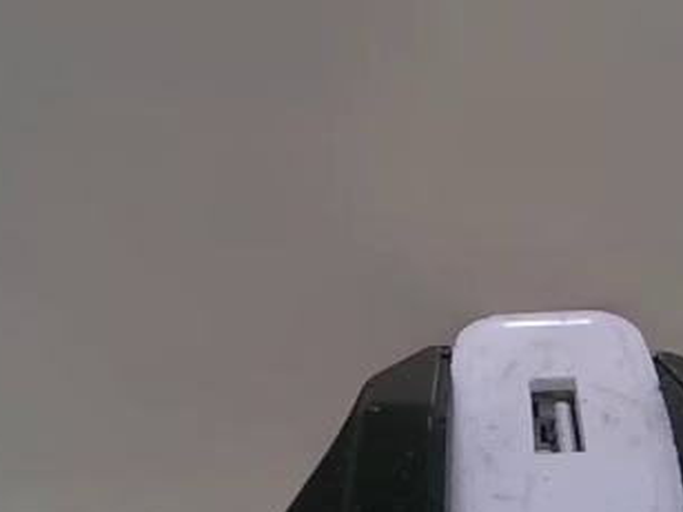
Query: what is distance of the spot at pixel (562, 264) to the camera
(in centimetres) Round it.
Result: The camera is 10 cm from the spot at pixel (562, 264).
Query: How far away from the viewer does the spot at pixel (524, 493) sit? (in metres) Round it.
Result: It's 0.08 m away.
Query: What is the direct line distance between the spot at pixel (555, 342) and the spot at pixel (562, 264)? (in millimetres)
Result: My estimate is 11 mm.
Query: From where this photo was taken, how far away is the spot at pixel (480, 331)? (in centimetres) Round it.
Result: That's 9 cm.
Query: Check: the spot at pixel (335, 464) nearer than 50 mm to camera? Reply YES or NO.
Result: NO
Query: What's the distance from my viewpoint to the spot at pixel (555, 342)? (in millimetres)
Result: It's about 89 mm away.
